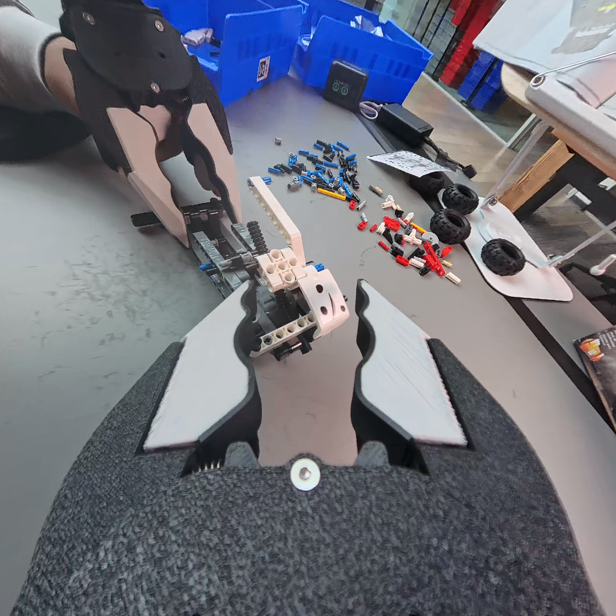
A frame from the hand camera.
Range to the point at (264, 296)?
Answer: 17.3 cm from the camera.
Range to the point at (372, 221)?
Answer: 34.7 cm from the camera.
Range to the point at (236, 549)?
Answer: 4.2 cm from the camera.
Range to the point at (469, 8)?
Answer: 349.3 cm from the camera.
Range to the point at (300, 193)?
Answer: 33.5 cm from the camera.
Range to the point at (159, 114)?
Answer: 20.9 cm from the camera.
